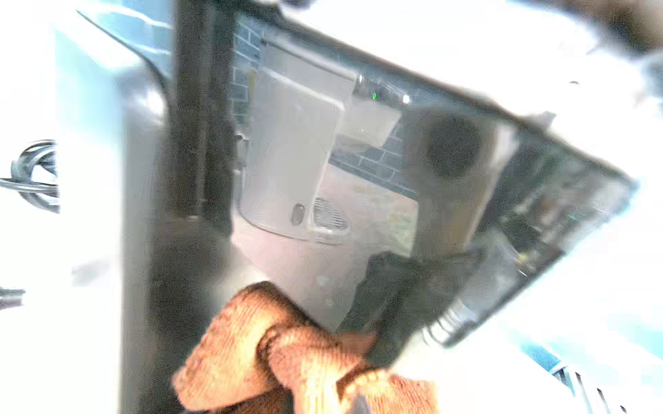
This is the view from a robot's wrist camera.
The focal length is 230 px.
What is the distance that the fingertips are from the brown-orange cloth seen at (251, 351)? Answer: ~0.036 m
